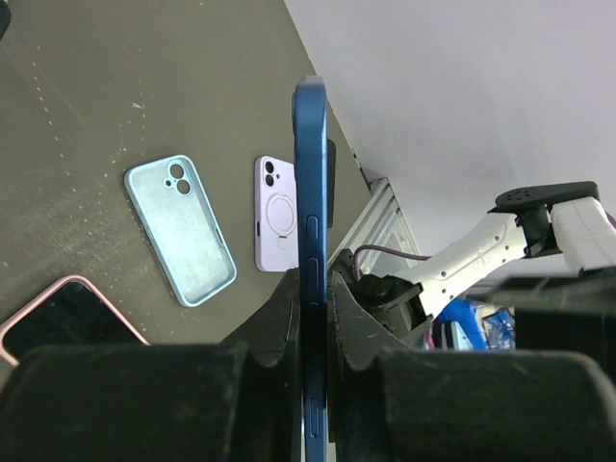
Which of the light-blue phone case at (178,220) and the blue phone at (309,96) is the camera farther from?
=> light-blue phone case
